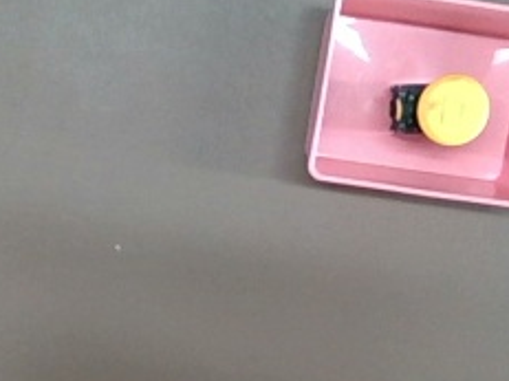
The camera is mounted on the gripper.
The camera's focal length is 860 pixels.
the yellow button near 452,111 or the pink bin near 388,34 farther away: The pink bin.
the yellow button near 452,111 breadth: 4 cm.
